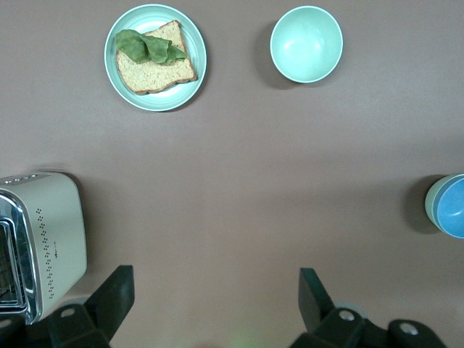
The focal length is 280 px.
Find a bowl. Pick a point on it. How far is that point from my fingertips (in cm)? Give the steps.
Where the fingertips would meet: pixel (216, 283), depth: about 16.4 cm
Bowl: pixel (307, 38), depth: about 55.2 cm
Forward = object depth - fingertip depth = 55.2 - 16.4 = 38.8 cm
Right of the fingertips: about 15.4 cm
Down from the fingertips: about -33.7 cm
Distance = sqrt(forward^2 + right^2 + down^2) = sqrt(38.8^2 + 15.4^2 + (-33.7)^2) = 53.6 cm
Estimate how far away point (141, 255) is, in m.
0.640
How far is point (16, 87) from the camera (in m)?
0.571
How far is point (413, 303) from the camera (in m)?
0.671
